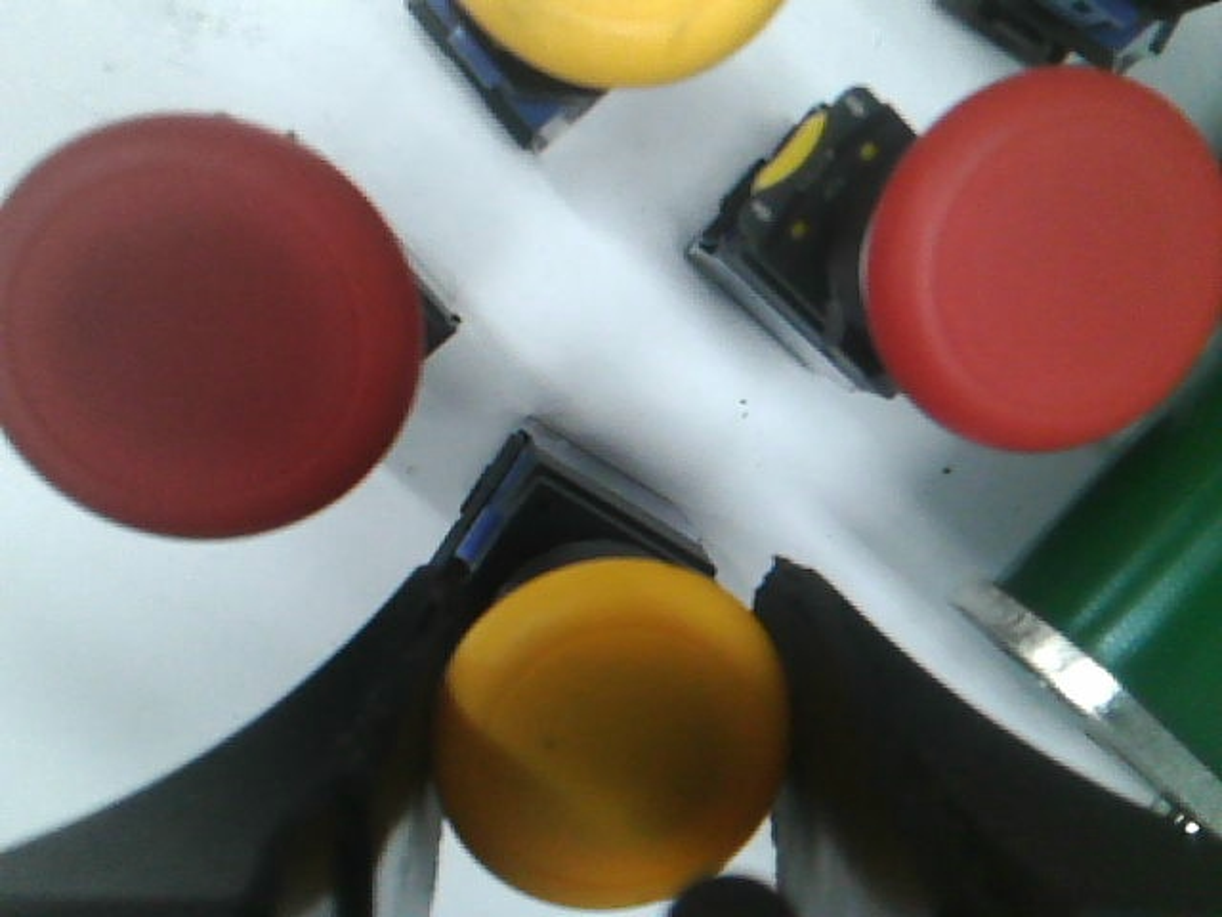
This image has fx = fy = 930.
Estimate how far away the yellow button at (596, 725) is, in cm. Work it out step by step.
Real size: about 3.7 cm
Endpoints: (446, 668), (775, 795)
Size in pixels = sqrt((775 - 446)^2 + (795 - 668)^2) = 353 px
Depth = focal length * real size / size in pixels = 930 * 3.7 / 353 = 9.7 cm
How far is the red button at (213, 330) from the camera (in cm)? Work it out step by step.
Real size: about 3.8 cm
Endpoints: (213, 115), (213, 539)
Size in pixels = 539 - 115 = 424 px
Depth = focal length * real size / size in pixels = 930 * 3.8 / 424 = 8.3 cm
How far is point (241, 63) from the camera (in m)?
0.148
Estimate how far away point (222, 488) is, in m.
0.086
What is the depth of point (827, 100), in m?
0.163
